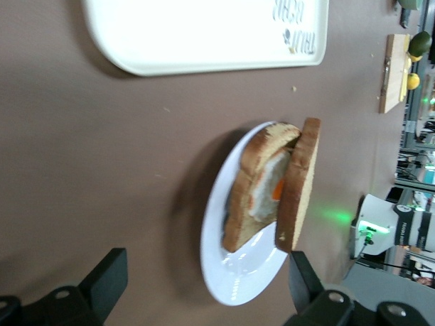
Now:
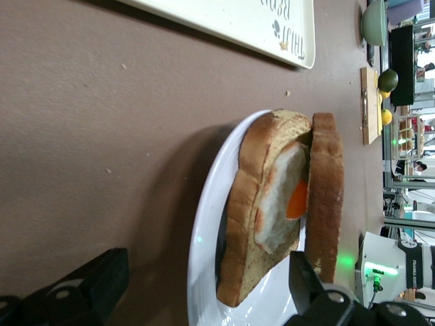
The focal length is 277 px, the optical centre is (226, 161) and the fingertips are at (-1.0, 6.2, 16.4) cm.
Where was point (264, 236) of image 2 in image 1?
[254, 212]
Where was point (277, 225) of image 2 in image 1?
[265, 204]
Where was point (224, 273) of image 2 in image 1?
[227, 231]
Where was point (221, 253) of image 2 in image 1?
[225, 219]
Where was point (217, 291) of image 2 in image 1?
[222, 242]
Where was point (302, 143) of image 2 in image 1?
[289, 147]
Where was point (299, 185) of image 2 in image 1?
[282, 179]
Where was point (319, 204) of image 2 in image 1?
[285, 201]
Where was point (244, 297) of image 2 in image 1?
[239, 247]
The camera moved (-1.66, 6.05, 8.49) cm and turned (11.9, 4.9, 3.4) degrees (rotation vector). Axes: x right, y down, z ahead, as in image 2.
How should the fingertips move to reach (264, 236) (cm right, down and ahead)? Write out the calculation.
In image 1: (254, 212)
Lens distortion: small
Corrected for the turn = (254, 212) rotated by (-11.9, -4.9, -3.4) degrees = (236, 273)
Shift in y = 273 - 236 = 37 px
Pixels from centre = 273 - 161 = 112 px
Depth = (focal length * move down - pixels from centre * move ahead) / shift = (277 * 6.05 - 112 * 8.49) / 37 = (1675.85 - 950.88) / 37 = 724.97 / 37 = 19.6 cm
Right of the camera = (x - centre x) * depth / focal length = (264 - 226) * 19.6 / 277 = 2.7 cm
Down from the camera = (y - centre y) * depth / focal length = (236 - 161) * 19.6 / 277 = 5.3 cm
From the fingertips = (right, down, depth) - fingertips = (2.7, 5.3, 19.6) - (-1.0, 6.2, 16.4) = (3.7, -0.9, 3.2) cm
Between the fingers? no
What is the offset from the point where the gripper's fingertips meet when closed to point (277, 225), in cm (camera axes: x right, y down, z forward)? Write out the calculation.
In image 1: (265, 204)
Lens distortion: small
Corrected for the turn = (265, 204) rotated by (-11.9, -4.9, -3.4) degrees = (247, 263)
Shift in y = 263 - 225 = 38 px
Pixels from centre = 263 - 161 = 102 px
Depth = (focal length * move down - pixels from centre * move ahead) / shift = (277 * 6.05 - 102 * 8.49) / 38 = (1675.85 - 865.98) / 38 = 809.87 / 38 = 21.3 cm
Right of the camera = (x - centre x) * depth / focal length = (277 - 226) * 21.3 / 277 = 3.9 cm
Down from the camera = (y - centre y) * depth / focal length = (225 - 161) * 21.3 / 277 = 4.9 cm
From the fingertips = (right, down, depth) - fingertips = (3.9, 4.9, 21.3) - (-1.0, 6.2, 16.4) = (4.9, -1.3, 4.9) cm
Between the fingers? no
